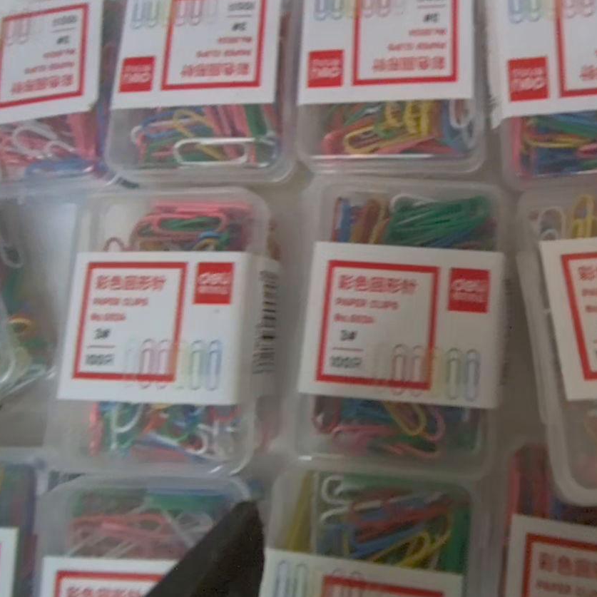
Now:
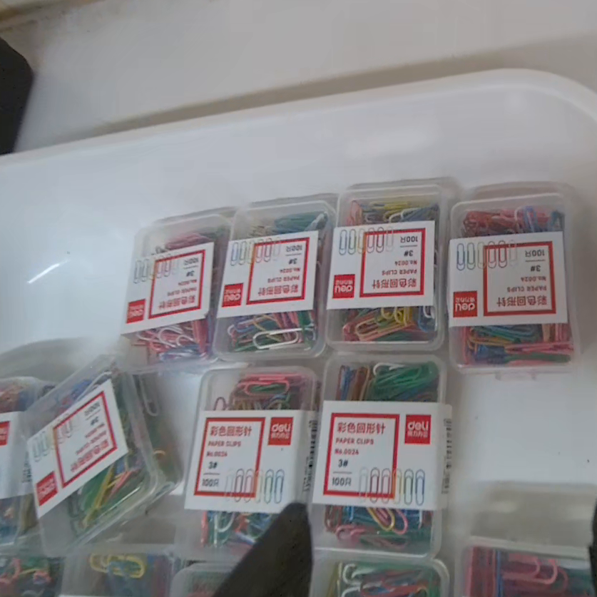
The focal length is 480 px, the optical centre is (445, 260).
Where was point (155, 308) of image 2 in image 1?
[4, 93]
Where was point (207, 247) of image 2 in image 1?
[92, 0]
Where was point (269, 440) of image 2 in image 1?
[195, 297]
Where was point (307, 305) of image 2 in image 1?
[265, 96]
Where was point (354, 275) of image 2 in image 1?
[343, 51]
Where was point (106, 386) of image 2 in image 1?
out of view
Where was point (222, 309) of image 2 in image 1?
[119, 97]
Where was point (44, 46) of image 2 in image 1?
out of view
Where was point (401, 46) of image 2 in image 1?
out of view
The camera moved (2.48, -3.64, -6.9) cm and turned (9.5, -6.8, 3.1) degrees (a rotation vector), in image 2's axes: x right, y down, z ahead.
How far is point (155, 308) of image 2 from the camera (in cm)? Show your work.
In image 1: (4, 93)
Lens distortion: small, but non-square pixels can throw off triangulation
Estimated depth ≈ 23.4 cm
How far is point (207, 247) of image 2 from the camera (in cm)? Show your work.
In image 1: (92, 0)
Lens distortion: small, but non-square pixels can throw off triangulation
Estimated depth ≈ 23.8 cm
